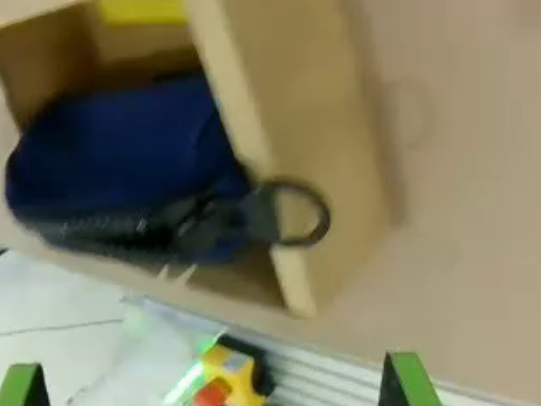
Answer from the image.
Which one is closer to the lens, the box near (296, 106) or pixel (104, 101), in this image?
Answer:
box near (296, 106)
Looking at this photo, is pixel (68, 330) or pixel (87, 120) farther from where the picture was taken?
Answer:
pixel (68, 330)
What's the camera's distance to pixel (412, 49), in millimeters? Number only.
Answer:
299
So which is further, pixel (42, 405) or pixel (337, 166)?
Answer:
pixel (337, 166)
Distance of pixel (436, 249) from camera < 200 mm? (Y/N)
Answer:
N
